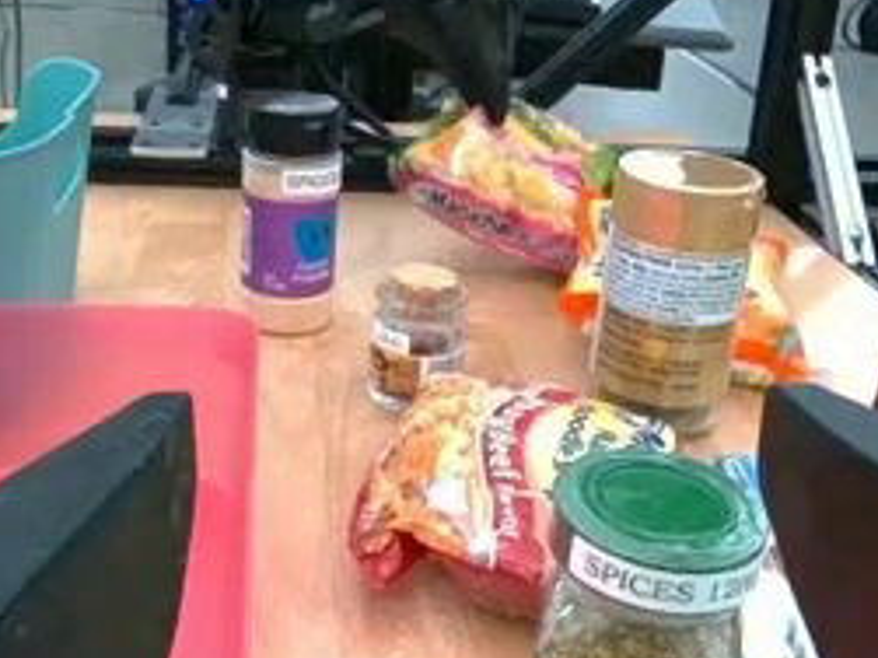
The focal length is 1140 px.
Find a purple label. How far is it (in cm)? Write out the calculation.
Position in the image: (292, 225)
Opposite edges: (288, 201), (288, 295)
Size in pixels = 295 − 201 = 94 px
Physical size ≈ 4.6 cm
Depth = focal length × physical size / size in pixels = 1140 × 4.6 / 94 = 55.8 cm
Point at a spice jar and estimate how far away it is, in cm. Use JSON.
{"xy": [655, 533], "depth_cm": 21.8}
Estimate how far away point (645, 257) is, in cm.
46.7
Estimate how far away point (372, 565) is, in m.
0.358
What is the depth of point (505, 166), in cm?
61.2
